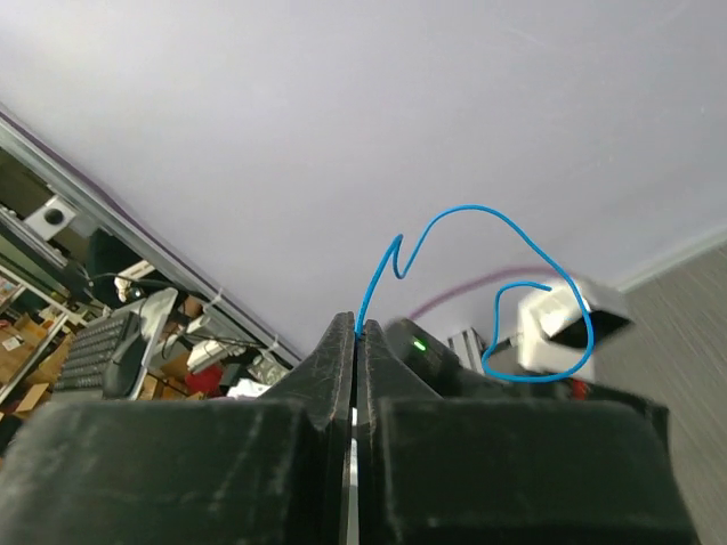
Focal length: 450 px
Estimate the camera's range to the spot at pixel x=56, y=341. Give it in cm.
roughly 398.3 cm

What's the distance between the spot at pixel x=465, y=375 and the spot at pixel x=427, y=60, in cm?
roughly 38.6 cm

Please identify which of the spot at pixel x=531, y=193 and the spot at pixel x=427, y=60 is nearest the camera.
the spot at pixel x=427, y=60

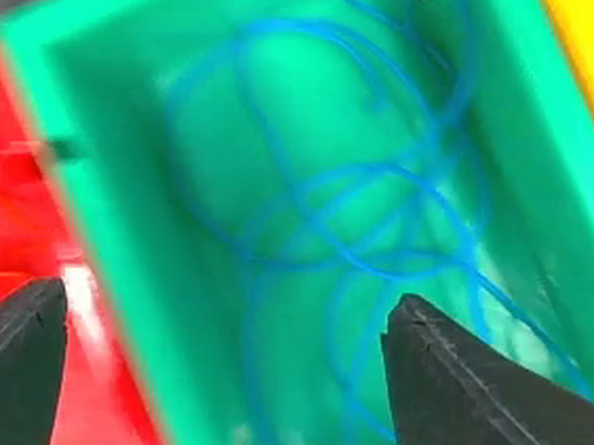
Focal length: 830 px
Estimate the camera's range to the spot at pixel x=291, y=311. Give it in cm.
roughly 27.1 cm

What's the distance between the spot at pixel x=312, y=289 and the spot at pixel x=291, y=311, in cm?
roughly 1.0 cm

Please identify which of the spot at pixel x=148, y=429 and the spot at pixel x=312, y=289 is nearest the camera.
the spot at pixel x=148, y=429

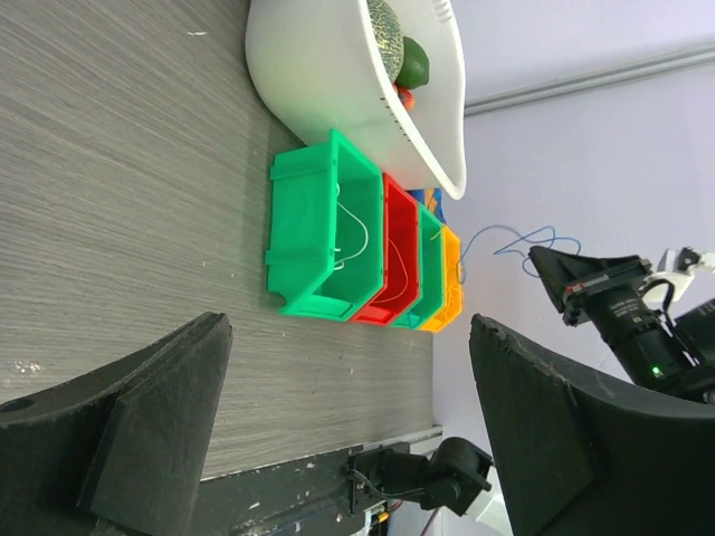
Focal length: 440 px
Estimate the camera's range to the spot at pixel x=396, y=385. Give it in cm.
roughly 71.3 cm

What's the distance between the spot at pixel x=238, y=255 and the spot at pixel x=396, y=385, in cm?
roughly 40.5 cm

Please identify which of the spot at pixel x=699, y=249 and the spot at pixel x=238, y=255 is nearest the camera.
the spot at pixel x=238, y=255

